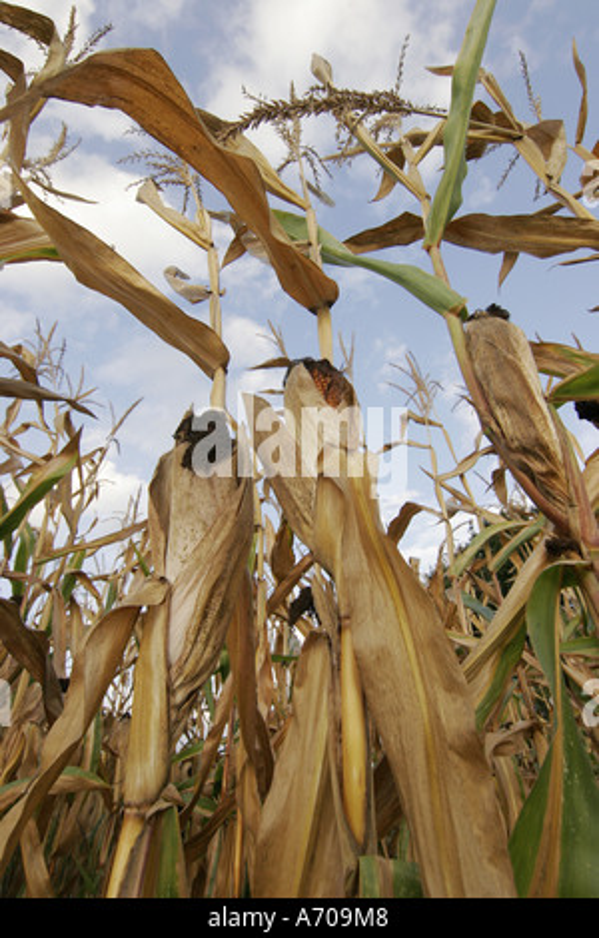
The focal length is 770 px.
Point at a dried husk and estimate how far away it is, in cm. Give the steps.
Location: (408, 681)
Opposite edges: (292, 374), (484, 893)
Apparent span = √((484 - 292)² + (893 - 374)²) = 553 px
Physical span ≈ 34.0 cm
Distance = focal length × physical span / apparent span = 770 × 34.0 / 553 = 47.3 cm
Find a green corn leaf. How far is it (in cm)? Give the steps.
Location: (382, 268)
Opposite edges: (274, 214), (466, 310)
Apparent span = √((466 - 274)² + (310 - 214)²) = 215 px
Physical span ≈ 18.8 cm
Distance = focal length × physical span / apparent span = 770 × 18.8 / 215 = 67.3 cm
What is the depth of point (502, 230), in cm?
81.8
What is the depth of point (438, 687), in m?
0.478
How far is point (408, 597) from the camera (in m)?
0.514
